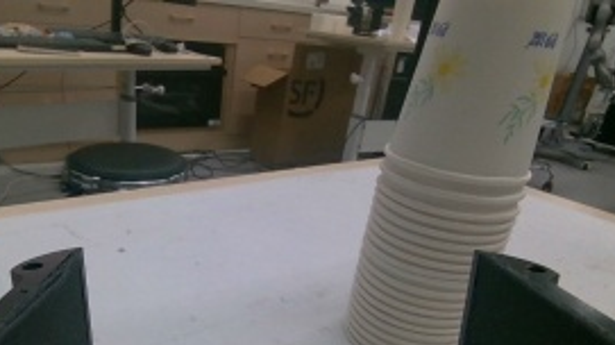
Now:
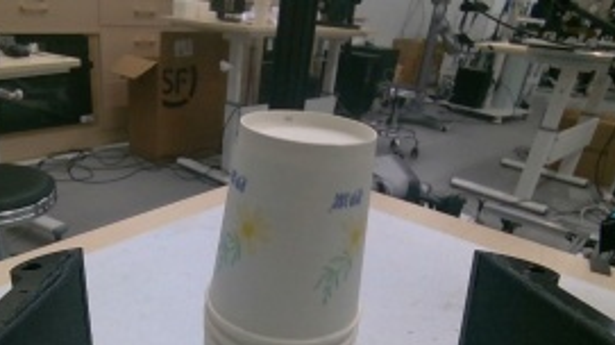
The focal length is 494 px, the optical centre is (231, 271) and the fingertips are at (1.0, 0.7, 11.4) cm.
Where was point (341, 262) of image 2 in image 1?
[527, 103]
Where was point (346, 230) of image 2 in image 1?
[537, 71]
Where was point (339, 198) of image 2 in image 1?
[536, 36]
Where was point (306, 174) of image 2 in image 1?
[506, 12]
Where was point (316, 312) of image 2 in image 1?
[496, 150]
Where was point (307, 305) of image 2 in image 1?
[489, 142]
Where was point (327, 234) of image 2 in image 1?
[519, 72]
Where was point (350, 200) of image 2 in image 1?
[546, 41]
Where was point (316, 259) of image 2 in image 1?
[504, 97]
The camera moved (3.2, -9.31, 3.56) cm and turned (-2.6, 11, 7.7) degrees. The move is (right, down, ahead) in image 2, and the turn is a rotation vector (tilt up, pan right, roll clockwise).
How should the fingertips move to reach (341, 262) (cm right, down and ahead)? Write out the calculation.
Match in image 1: (527, 103)
Lens distortion: small
With the camera's turn undone = (527, 103) rotated by (2.6, -11, -7.7) degrees = (390, 63)
Disparity in y = 63 - 262 = -199 px
Pixels from centre = 63 - 271 = -208 px
Depth = (focal length * move down - pixels from centre * move ahead) / disparity = (494 * (-9.31) - (-208) * 3.56) / (-199) = (-4599.14 - (-740.48)) / (-199) = -3858.66 / (-199) = 19.4 cm
Right of the camera = (x - centre x) * depth / focal length = (341 - 231) * 19.4 / 494 = 4.3 cm
Down from the camera = (y - centre y) * depth / focal length = (262 - 271) * 19.4 / 494 = -0.4 cm
Offset = (right, down, depth) - fingertips = (4.3, -0.4, 19.4) - (1.0, 0.7, 11.4) = (3.3, -1.1, 8.0) cm
Between the fingers? no
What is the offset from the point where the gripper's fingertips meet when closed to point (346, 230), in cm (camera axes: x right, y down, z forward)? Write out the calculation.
Match in image 1: (537, 71)
Lens distortion: small
With the camera's turn undone = (537, 71) rotated by (2.6, -11, -7.7) degrees = (395, 33)
Disparity in y = 33 - 230 = -197 px
Pixels from centre = 33 - 271 = -238 px
Depth = (focal length * move down - pixels from centre * move ahead) / disparity = (494 * (-9.31) - (-238) * 3.56) / (-197) = (-4599.14 - (-847.28)) / (-197) = -3751.86 / (-197) = 19.0 cm
Right of the camera = (x - centre x) * depth / focal length = (346 - 231) * 19.0 / 494 = 4.4 cm
Down from the camera = (y - centre y) * depth / focal length = (230 - 271) * 19.0 / 494 = -1.6 cm
Offset = (right, down, depth) - fingertips = (4.4, -1.6, 19.0) - (1.0, 0.7, 11.4) = (3.4, -2.3, 7.6) cm
Between the fingers? no
